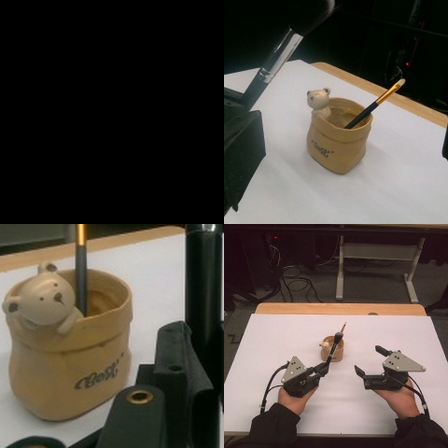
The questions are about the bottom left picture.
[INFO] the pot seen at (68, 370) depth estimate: 0.195 m
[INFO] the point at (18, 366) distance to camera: 0.210 m
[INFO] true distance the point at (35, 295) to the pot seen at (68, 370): 0.053 m
